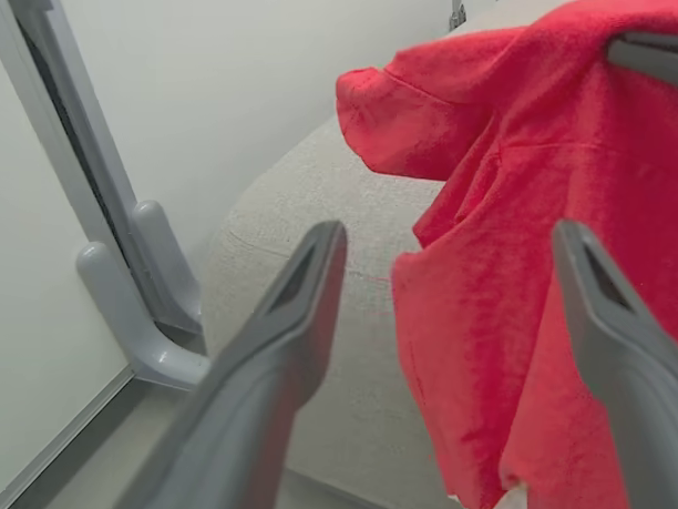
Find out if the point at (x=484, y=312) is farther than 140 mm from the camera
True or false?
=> True.
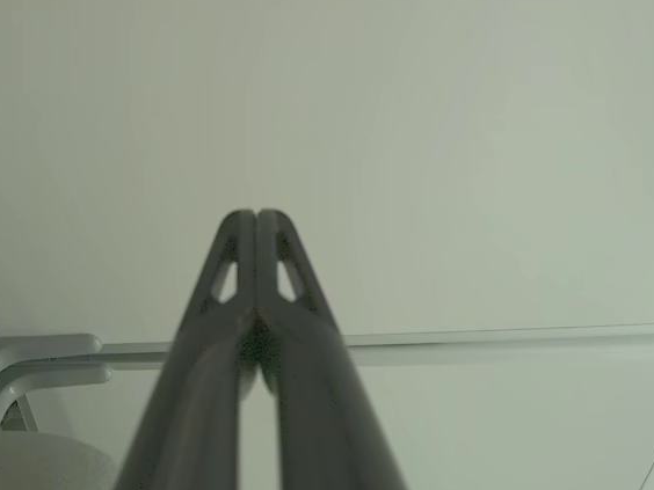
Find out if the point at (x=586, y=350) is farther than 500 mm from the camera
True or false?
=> True.
